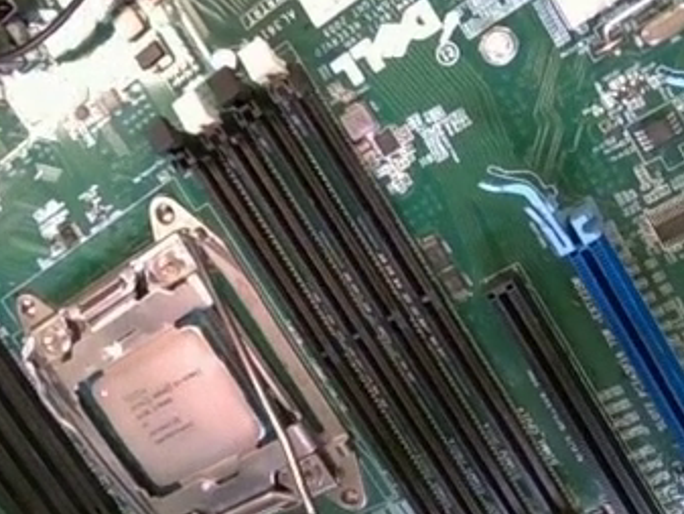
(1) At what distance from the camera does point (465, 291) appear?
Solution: about 0.205 metres
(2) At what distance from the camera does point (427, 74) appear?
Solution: about 0.194 metres
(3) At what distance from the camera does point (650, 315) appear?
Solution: about 0.189 metres
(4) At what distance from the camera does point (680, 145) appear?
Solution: about 0.187 metres
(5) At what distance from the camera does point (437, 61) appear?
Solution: about 0.193 metres
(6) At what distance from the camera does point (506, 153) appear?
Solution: about 0.195 metres
